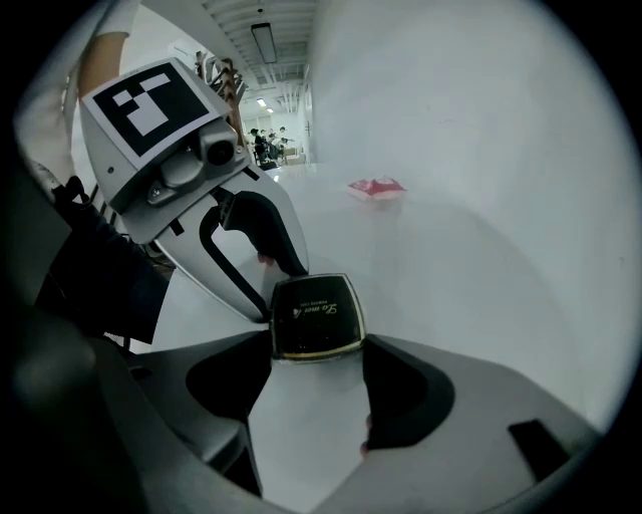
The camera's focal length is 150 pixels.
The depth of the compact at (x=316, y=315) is 0.10 m.
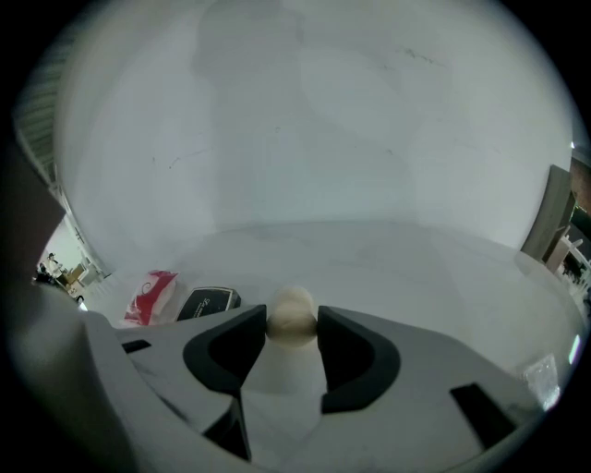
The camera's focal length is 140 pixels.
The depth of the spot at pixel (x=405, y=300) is 0.11 m.
